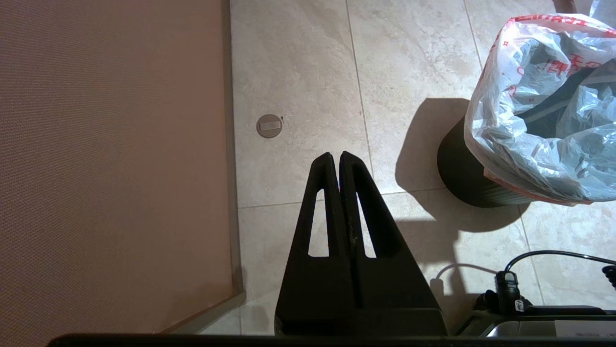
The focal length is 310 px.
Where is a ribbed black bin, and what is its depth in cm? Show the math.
Position in the image: (482, 193)
Endpoints: (443, 139), (500, 206)
Span in pixels = sqrt((500 - 443)^2 + (206 - 139)^2) = 88 px
Real span: about 17.7 cm
Depth = focal length * real span / span in pixels = 310 * 17.7 / 88 = 62.4 cm
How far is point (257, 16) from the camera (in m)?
0.809
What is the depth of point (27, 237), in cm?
21.0
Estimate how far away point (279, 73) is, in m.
0.763
